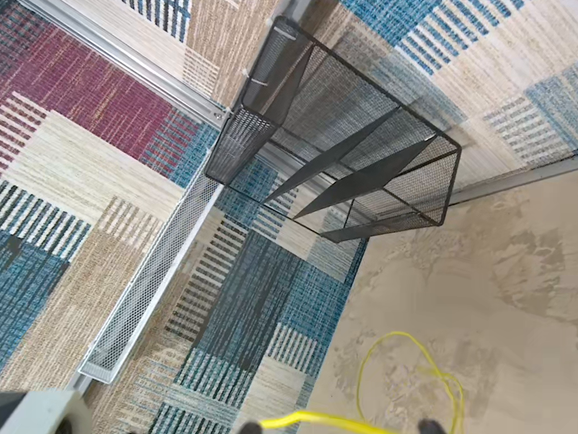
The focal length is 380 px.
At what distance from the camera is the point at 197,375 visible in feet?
2.52

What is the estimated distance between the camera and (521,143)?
0.49 meters

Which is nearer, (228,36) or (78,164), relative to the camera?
(228,36)

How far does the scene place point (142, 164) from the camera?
31.31 inches

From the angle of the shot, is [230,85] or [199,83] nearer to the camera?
[230,85]

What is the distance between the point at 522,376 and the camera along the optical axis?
36.2cm

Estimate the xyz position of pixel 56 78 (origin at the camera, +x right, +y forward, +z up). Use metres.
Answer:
(-0.419, 0.770, 0.237)

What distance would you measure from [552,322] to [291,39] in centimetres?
42.9

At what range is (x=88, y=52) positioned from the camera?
79.4 cm

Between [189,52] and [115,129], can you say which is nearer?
[189,52]

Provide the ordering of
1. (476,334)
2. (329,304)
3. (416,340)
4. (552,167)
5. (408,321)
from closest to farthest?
(476,334) → (552,167) → (416,340) → (408,321) → (329,304)

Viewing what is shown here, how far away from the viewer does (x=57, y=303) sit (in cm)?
71.6

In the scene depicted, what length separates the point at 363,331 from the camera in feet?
2.25

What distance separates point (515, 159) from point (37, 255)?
80.2 centimetres

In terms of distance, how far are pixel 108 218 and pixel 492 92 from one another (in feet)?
2.24

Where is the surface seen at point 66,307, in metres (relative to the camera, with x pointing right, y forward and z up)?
(-0.384, 0.719, -0.151)

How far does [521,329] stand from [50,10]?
91.4 cm

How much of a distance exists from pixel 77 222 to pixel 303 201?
1.461 feet

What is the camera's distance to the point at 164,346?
0.76 m

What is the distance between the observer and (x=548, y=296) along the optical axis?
1.239 feet

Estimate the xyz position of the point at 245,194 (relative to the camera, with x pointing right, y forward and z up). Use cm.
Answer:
(-8.7, 84.0, 4.3)

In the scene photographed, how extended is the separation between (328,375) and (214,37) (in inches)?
23.49

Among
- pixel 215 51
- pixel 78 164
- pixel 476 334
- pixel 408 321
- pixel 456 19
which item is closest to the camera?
pixel 456 19
